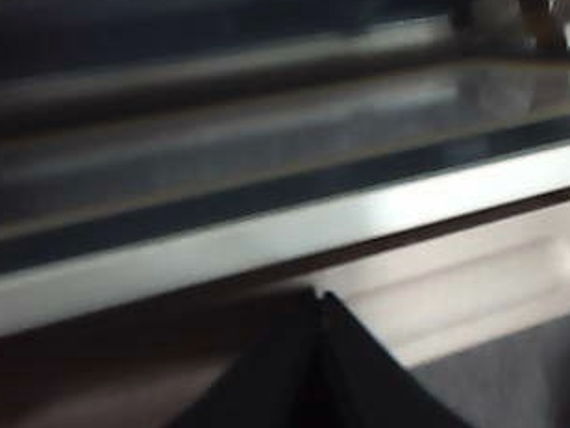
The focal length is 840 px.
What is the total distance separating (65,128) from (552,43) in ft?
0.496

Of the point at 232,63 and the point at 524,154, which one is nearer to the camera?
the point at 524,154

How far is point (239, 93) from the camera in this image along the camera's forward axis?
263mm

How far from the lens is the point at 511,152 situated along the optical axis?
121mm

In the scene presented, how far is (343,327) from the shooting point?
0.386ft

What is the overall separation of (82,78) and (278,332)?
6.25 inches

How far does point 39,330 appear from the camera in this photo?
152mm

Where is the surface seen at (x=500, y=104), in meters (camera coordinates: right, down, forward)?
(0.058, -0.029, 0.223)

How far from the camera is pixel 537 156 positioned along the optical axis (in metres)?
0.122

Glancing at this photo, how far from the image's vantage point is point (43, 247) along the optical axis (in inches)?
4.19

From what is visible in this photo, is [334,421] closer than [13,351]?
Yes

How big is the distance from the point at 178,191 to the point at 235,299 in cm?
4.2

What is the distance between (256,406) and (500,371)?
0.253 metres

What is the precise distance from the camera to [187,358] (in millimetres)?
159

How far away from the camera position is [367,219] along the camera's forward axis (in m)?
0.114

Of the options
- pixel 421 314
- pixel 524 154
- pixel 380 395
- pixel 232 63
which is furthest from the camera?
pixel 232 63

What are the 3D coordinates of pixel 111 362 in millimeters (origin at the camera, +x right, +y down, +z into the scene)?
(-31, 27, 155)

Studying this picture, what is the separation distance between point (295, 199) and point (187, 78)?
15.6 centimetres

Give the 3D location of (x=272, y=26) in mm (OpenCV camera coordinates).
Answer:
(-4, -60, 265)

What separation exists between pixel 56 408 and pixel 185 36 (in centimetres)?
13.5

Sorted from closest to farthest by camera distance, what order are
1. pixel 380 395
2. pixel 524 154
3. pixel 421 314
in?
pixel 380 395 → pixel 524 154 → pixel 421 314

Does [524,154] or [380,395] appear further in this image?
[524,154]

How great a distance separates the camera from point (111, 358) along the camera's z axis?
15.5cm
